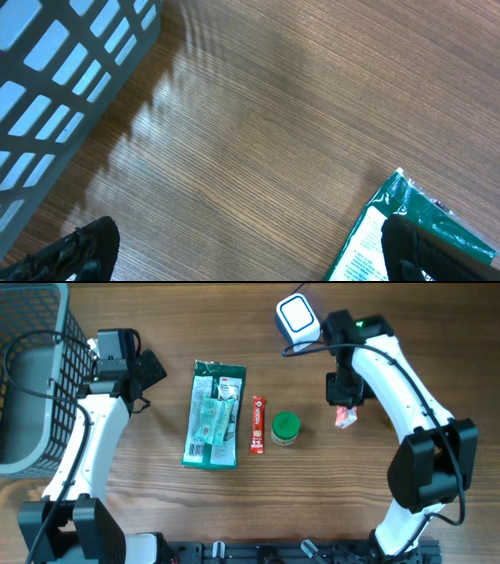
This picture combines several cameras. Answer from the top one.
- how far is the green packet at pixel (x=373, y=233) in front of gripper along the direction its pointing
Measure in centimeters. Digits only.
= 10.5
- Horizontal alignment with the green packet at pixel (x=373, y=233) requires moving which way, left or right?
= right
